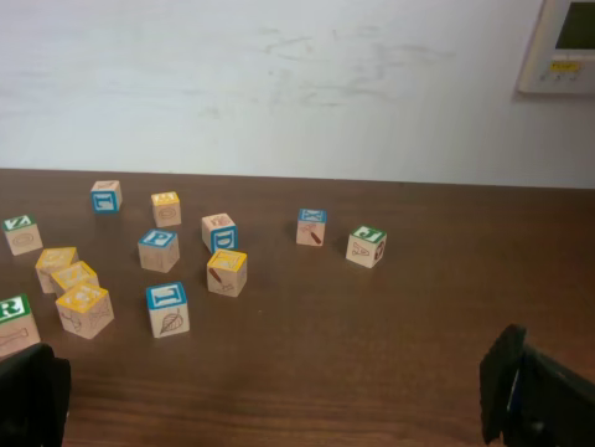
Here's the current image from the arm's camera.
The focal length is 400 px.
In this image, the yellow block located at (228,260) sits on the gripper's left.
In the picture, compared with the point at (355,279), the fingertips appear lower.
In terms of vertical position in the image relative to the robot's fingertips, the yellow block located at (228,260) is further up.
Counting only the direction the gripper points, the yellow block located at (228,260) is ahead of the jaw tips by 10 inches.
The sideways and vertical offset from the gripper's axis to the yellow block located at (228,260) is 1 inch to the left and 5 inches down.
